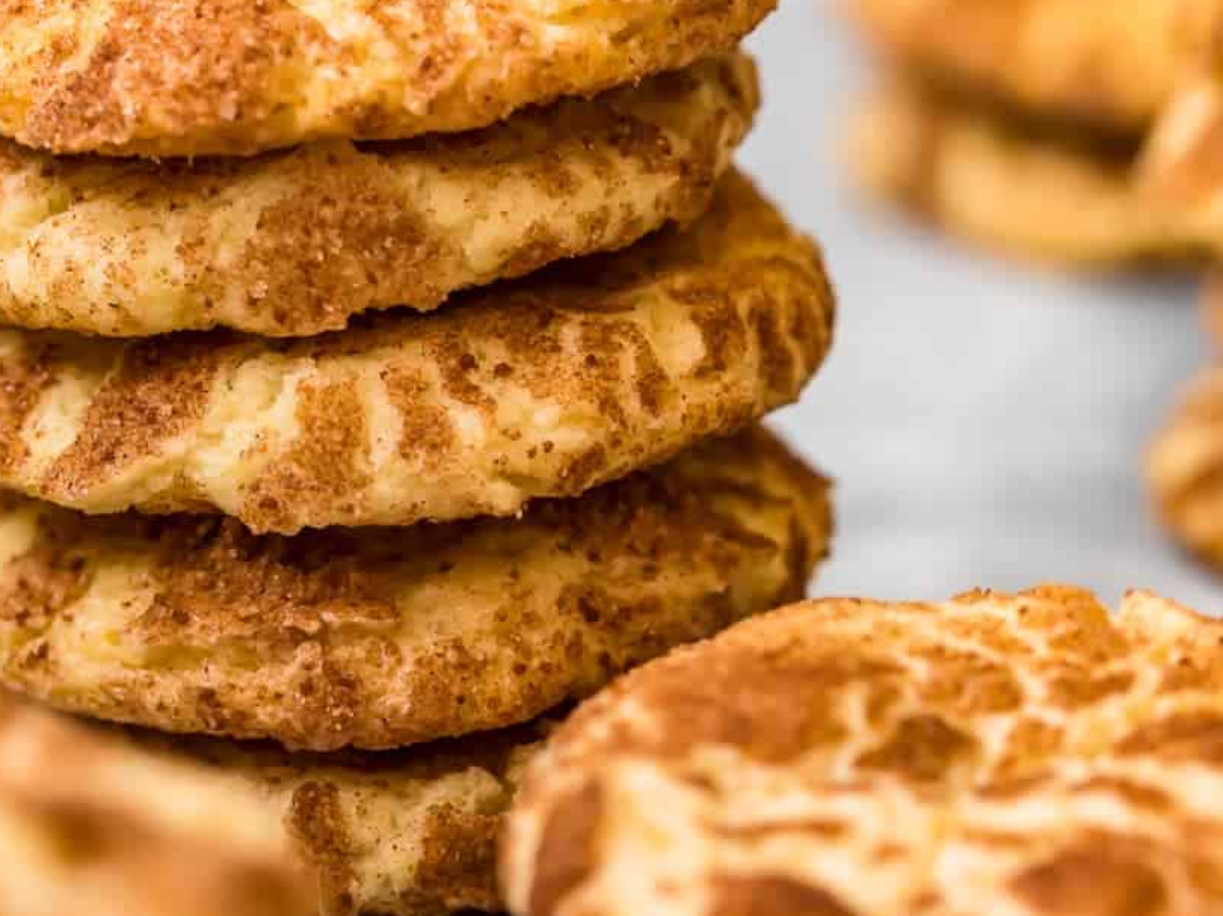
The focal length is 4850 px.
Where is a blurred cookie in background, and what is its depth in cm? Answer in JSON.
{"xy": [1009, 181], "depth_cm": 54.8}
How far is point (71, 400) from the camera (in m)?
0.359
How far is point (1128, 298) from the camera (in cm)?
53.2
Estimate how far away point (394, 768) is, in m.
0.367
